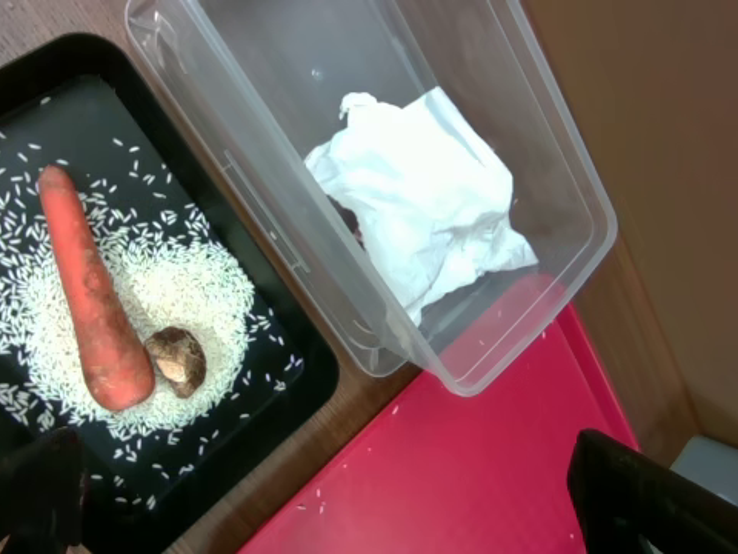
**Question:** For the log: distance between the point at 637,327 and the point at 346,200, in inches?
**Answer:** 16in.

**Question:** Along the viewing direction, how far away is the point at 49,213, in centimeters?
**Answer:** 27cm.

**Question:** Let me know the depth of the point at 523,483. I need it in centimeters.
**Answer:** 49cm.

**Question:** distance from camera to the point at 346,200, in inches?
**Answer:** 13in.

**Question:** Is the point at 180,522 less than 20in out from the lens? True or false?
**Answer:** True.

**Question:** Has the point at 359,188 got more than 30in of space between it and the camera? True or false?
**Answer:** False.

